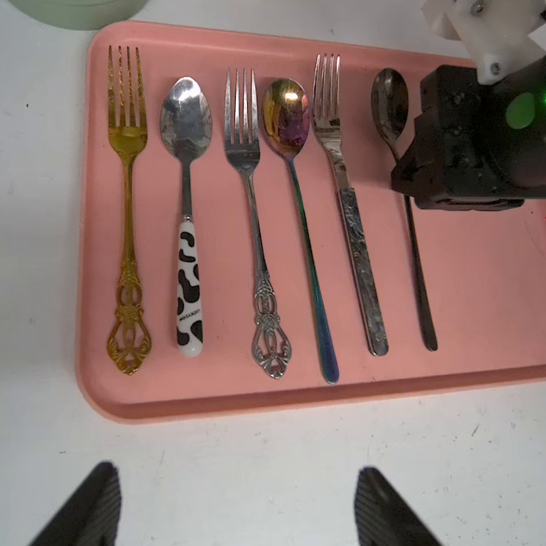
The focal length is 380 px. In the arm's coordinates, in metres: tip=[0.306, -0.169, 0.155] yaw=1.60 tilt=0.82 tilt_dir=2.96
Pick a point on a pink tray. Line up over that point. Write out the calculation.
Pink tray: at (499, 296)
Spot straight below the gripper: (188, 435)
Error right in the image ≈ 0.240 m
Error up in the image ≈ 0.091 m
Image right, in the arm's axes = (cos(yaw), sin(yaw)) = (cos(1.60), sin(1.60)) = (-0.029, 1.000)
Image up, in the arm's axes = (-sin(yaw), cos(yaw)) = (-1.000, -0.029)
Move = error right × image right + error up × image up = 0.240 × (-0.029, 1.000) + 0.091 × (-1.000, -0.029) = (-0.098, 0.237) m
Target = tip + move = (0.306, -0.169) + (-0.098, 0.237) = (0.208, 0.068) m
Distance to move = √((-0.098)² + 0.237²) = 0.256 m
Lined up already (within 0.02 m)? 0.256 ≥ 0.02, so no
